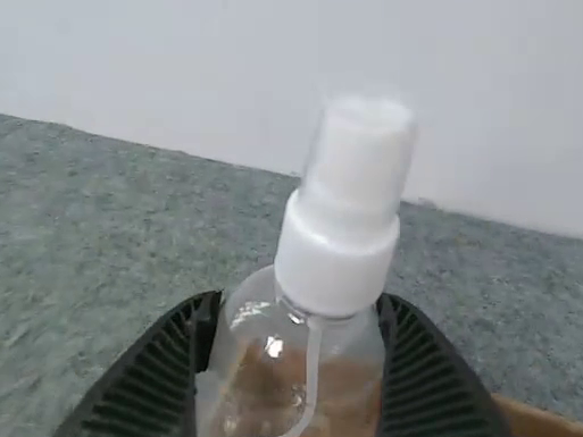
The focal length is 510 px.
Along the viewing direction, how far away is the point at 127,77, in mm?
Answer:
369 millimeters
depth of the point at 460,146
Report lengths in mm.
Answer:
327 millimeters
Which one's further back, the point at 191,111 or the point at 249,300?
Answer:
the point at 191,111
